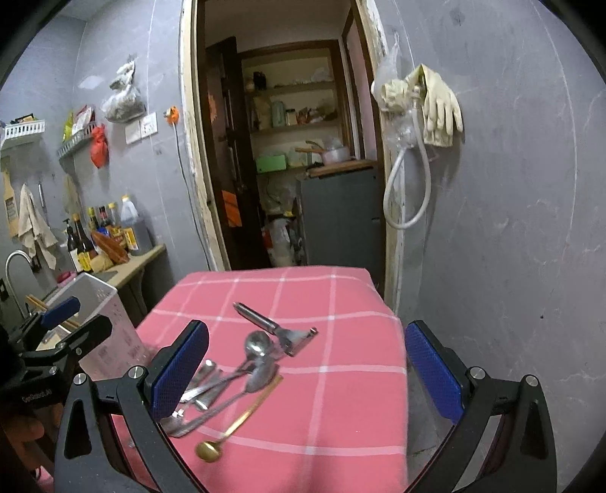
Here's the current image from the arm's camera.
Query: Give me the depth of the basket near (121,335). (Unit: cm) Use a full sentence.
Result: The basket near (121,335) sits 25.3 centimeters from the camera.
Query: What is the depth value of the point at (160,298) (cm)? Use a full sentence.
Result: The estimated depth of the point at (160,298) from the camera is 97.6 centimeters.
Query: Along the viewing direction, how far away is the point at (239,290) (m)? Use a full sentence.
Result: The depth of the point at (239,290) is 0.460 meters.
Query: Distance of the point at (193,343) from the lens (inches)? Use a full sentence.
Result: The point at (193,343) sits 3.4 inches from the camera.
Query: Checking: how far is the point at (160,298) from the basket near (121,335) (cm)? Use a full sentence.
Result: Taking depth into account, the point at (160,298) and the basket near (121,335) are 84.9 centimeters apart.
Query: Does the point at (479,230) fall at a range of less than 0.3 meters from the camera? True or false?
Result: False.
